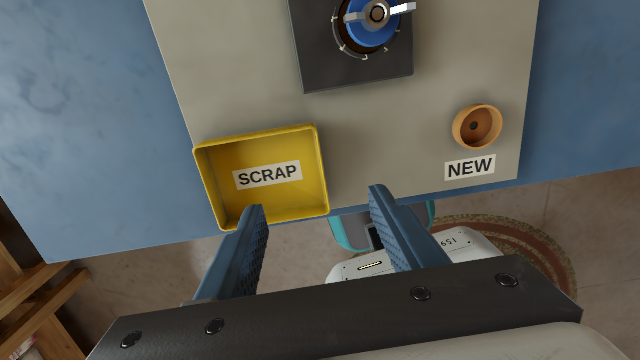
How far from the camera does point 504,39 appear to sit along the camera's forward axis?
1.058 feet

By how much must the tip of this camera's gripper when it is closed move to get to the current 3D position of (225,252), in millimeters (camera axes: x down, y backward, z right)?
(14, 45, -39)

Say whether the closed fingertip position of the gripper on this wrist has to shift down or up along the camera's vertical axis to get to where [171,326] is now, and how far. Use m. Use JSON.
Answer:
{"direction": "down", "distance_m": 0.019}

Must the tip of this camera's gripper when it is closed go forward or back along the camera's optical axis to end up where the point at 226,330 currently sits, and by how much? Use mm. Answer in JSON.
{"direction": "back", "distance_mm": 98}

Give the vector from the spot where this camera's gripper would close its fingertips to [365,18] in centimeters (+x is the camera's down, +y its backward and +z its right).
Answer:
(-13.1, -3.2, 3.4)

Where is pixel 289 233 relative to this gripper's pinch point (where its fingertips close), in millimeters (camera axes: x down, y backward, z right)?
(260, -1268, -156)

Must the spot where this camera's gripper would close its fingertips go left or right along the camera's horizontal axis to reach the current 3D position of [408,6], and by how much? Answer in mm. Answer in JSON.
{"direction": "right", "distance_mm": 61}

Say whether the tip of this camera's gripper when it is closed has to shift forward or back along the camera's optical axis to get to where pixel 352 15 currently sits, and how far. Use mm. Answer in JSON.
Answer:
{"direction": "forward", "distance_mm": 23}

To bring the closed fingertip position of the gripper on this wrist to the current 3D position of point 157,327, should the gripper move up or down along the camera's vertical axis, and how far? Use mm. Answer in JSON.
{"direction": "down", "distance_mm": 20}

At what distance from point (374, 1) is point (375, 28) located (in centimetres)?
1.7

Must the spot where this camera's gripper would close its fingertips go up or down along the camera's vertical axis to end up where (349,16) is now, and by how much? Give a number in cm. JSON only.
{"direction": "up", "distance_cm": 12.8}

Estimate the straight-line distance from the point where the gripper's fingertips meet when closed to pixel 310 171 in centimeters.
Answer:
20.9

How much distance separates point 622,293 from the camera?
1.715m

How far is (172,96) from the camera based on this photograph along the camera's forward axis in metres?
0.340

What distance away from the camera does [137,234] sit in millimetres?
412

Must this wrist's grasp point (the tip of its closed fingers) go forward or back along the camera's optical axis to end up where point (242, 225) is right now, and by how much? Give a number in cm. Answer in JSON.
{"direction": "back", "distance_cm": 2.5}

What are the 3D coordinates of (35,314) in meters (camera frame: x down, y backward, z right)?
(0.570, -1.171, -1.207)

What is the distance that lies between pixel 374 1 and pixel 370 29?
18mm

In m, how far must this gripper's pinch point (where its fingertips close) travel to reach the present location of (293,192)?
0.220

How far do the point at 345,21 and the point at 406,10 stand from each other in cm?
4.2
